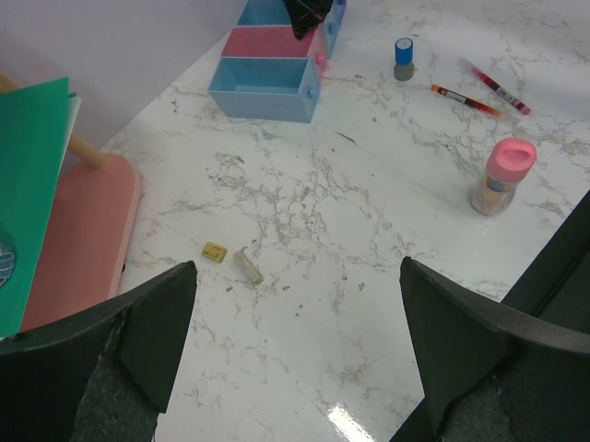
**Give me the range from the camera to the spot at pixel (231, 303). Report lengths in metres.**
Around 0.515 m

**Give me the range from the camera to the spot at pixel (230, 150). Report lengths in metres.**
Around 0.628 m

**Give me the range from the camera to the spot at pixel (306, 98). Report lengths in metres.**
Around 0.577 m

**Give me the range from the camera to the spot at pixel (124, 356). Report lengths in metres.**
Around 0.089 m

